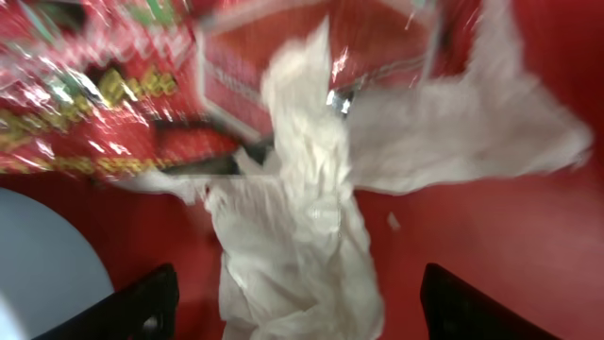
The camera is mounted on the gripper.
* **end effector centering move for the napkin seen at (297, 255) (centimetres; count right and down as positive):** (-0.1, -0.3)
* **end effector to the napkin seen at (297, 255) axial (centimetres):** 0.7
